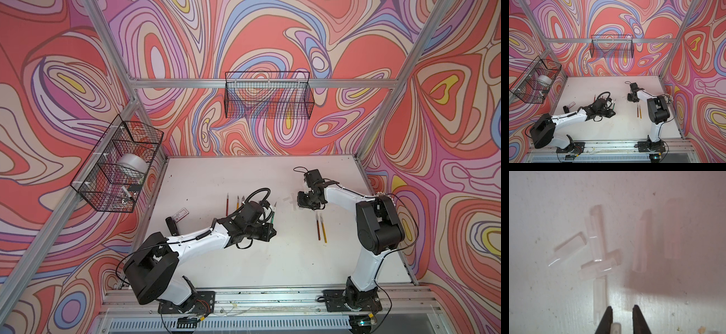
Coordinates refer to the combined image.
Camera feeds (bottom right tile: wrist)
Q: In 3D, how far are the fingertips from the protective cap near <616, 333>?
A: 1.0 inches.
